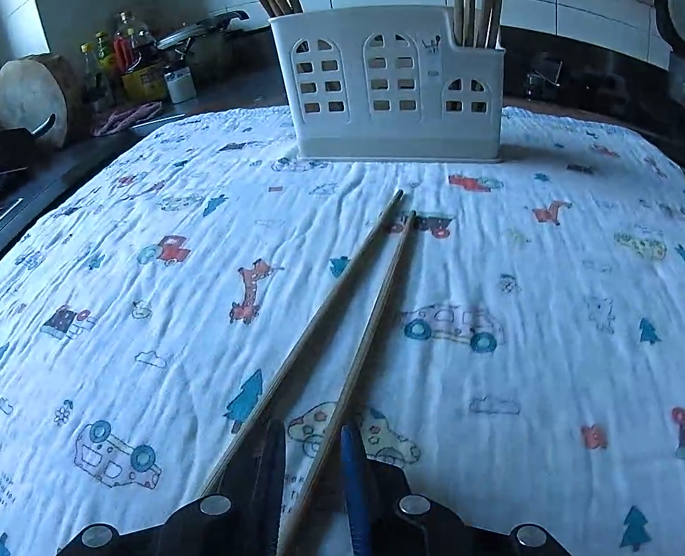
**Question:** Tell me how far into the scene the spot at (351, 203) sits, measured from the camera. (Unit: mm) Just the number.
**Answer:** 275

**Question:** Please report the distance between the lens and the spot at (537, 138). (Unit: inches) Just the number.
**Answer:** 15.2

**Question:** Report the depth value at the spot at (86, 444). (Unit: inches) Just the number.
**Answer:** 5.6

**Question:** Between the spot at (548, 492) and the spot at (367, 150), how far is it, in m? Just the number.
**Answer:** 0.301

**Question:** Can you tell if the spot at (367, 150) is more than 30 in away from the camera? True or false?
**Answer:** false

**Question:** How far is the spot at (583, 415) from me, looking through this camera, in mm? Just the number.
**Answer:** 134

